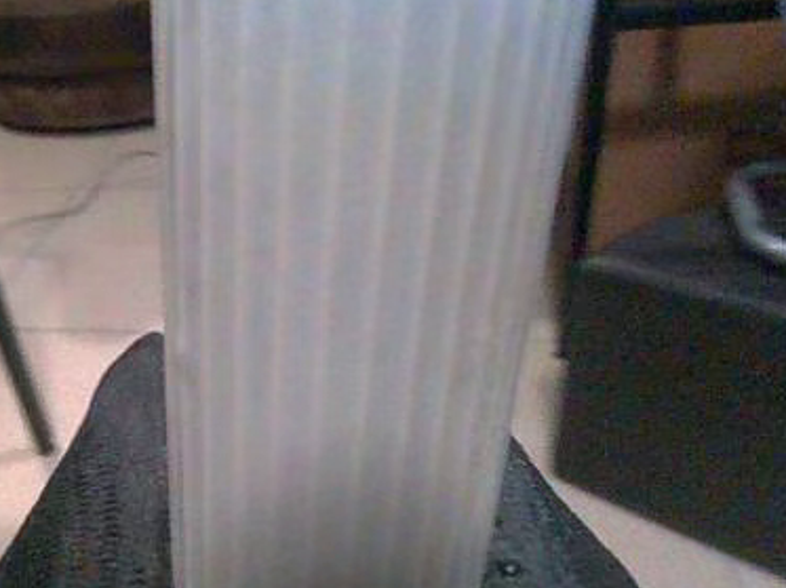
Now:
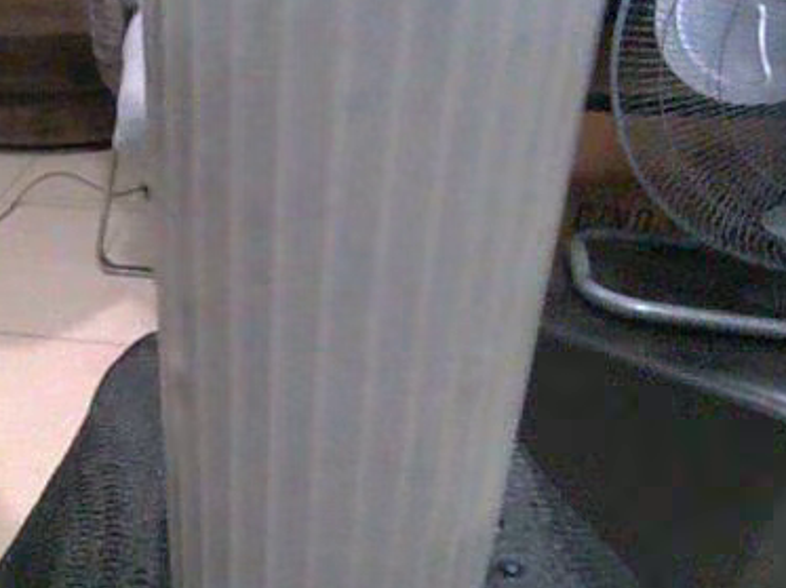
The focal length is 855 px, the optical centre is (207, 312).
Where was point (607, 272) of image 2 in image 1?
[785, 217]
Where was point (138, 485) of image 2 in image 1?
on the gripper
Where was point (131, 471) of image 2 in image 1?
on the gripper
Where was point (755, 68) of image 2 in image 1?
out of view
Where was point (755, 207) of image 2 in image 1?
out of view
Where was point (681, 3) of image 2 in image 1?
out of view
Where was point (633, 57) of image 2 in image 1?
out of view
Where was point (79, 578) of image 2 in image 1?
on the gripper
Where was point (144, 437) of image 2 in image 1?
on the gripper
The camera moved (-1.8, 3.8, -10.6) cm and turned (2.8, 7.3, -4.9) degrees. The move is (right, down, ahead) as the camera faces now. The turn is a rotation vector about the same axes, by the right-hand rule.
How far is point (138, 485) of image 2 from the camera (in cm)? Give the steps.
Match in image 1: it moves with the camera, so can't triangulate
Estimated depth ~ 6.4 cm
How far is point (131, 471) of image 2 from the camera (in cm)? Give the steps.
Match in image 1: it moves with the camera, so can't triangulate
Estimated depth ~ 6.5 cm
